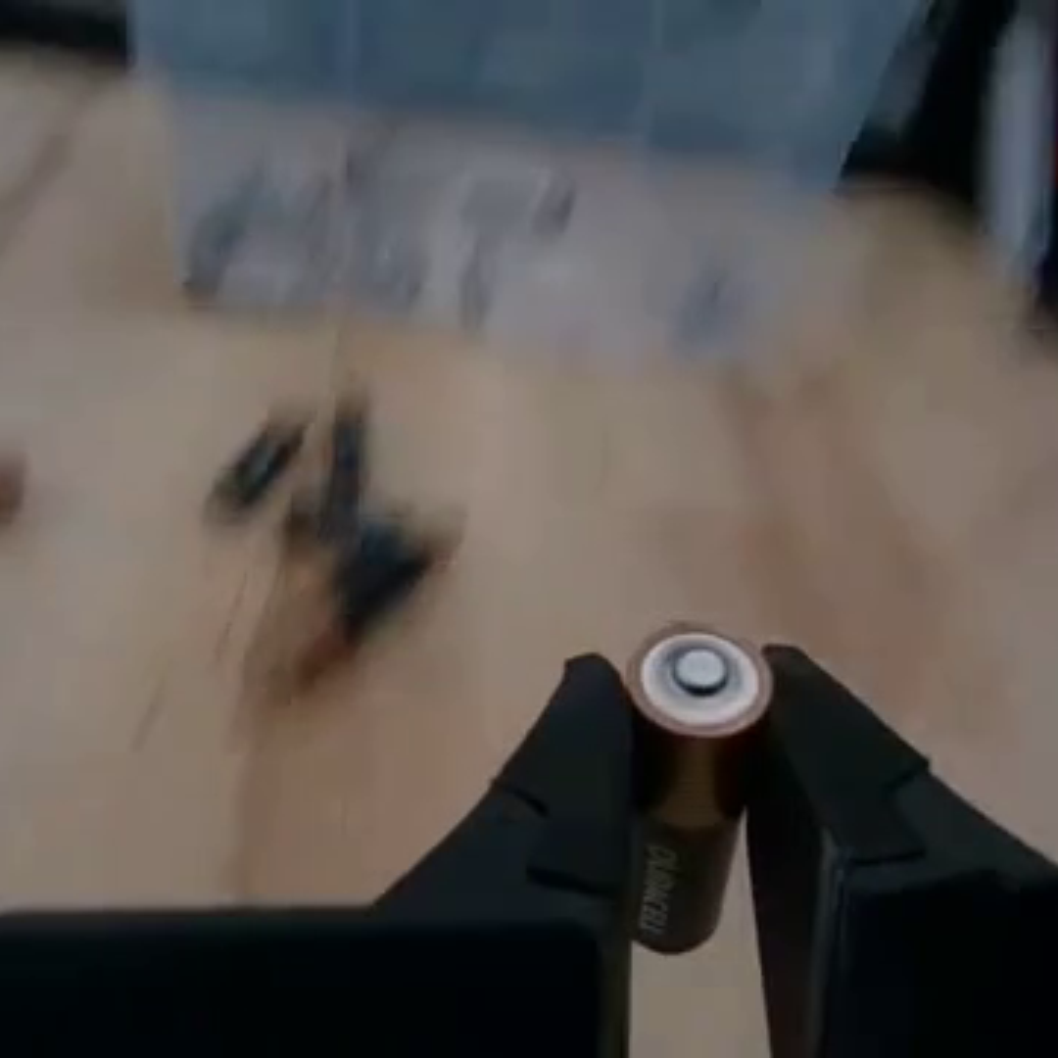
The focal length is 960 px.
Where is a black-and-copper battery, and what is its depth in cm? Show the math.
Pixel: (697, 674)
Opposite edges: (697, 627), (697, 944)
Size in the image = 944 - 627 = 317 px
Physical size ≈ 3.3 cm
Distance = focal length × physical size / size in the image = 960 × 3.3 / 317 = 10.0 cm
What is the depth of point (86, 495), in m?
0.239
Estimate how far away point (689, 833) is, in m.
0.089
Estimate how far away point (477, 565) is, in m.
0.244
